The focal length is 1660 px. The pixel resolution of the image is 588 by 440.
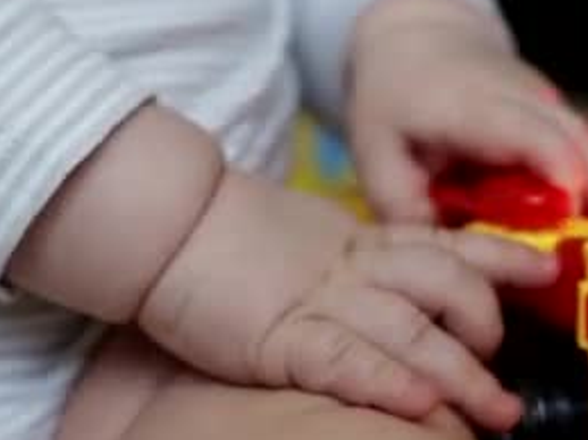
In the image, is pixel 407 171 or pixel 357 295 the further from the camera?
pixel 407 171

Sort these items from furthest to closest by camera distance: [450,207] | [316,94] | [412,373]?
[316,94] → [450,207] → [412,373]

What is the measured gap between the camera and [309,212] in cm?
53

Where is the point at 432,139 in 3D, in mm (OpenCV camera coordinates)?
(53, -31, 639)

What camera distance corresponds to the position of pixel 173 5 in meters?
0.60

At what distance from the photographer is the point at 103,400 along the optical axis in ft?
1.81

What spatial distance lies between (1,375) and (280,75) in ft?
0.57

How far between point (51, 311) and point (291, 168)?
0.55 feet

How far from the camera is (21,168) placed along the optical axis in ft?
1.60

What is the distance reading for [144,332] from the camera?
1.81 feet

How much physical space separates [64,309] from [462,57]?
0.19 m

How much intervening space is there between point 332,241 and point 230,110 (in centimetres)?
11

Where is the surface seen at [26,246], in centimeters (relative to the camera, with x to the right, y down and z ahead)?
(-8, 1, 50)

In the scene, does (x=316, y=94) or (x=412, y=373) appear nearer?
(x=412, y=373)

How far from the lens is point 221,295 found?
495 mm

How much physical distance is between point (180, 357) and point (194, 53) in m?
0.13

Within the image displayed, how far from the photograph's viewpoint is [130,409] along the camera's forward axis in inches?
21.3

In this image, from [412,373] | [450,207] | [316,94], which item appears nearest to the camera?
[412,373]

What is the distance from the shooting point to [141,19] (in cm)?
59

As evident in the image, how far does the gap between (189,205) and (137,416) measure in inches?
3.1

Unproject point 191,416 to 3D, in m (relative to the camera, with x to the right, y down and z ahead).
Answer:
(-0.03, 0.06, 0.50)

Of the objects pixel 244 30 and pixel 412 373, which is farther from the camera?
pixel 244 30

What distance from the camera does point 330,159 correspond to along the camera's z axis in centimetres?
84
